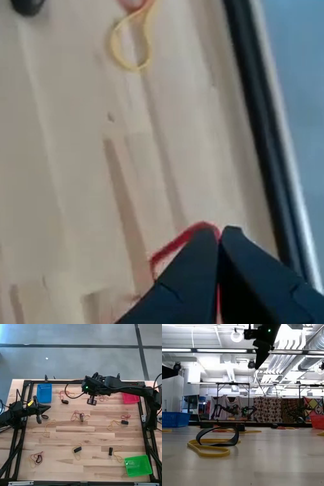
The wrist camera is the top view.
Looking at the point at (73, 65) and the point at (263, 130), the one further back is the point at (263, 130).
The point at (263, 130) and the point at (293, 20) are 1.327 meters apart.
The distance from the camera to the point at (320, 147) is 1.538 meters.
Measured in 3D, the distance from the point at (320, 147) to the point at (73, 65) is 1.379 meters.
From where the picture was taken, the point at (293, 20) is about 1.546 meters away.
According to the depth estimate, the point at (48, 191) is 0.311 meters from the camera.
